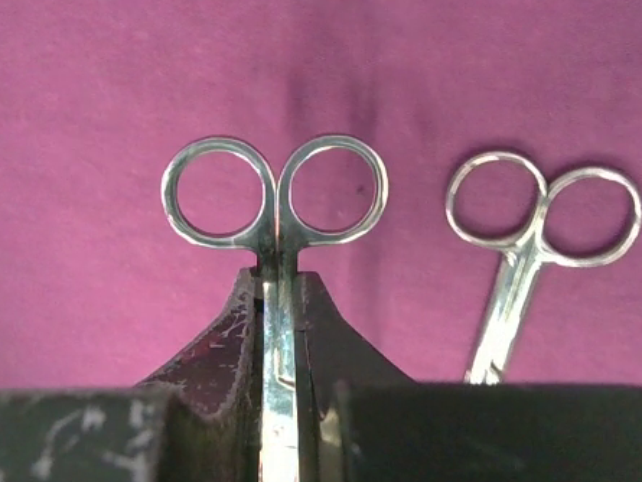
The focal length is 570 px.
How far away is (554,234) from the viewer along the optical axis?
0.154 m

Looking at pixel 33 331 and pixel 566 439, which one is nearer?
pixel 566 439

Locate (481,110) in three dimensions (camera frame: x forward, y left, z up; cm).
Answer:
(14.1, -4.0, 3.3)

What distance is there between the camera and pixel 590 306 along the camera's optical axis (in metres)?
0.164

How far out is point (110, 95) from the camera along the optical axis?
16.6 cm

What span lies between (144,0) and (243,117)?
4.1 centimetres

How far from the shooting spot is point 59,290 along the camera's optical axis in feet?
0.720

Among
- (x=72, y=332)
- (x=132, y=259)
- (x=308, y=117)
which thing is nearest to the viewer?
(x=308, y=117)

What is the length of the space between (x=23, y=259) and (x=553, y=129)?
0.192 metres

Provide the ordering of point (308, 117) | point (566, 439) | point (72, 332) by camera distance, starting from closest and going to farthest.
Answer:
point (566, 439), point (308, 117), point (72, 332)

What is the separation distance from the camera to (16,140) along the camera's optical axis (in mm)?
185

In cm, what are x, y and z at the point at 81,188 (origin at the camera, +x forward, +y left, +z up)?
(18.8, 8.1, 1.8)

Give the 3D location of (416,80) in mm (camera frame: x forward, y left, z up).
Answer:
(141, -24, 41)

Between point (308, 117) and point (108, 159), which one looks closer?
point (308, 117)

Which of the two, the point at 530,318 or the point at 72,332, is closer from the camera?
the point at 530,318

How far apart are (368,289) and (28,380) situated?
176 millimetres

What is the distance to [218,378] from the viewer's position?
0.082 meters

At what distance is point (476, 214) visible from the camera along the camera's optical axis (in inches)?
6.17

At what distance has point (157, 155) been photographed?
6.82 inches

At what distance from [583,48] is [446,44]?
0.031 m

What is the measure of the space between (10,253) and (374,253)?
0.144m

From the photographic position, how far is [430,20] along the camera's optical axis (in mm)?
132

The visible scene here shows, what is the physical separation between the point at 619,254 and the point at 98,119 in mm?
154
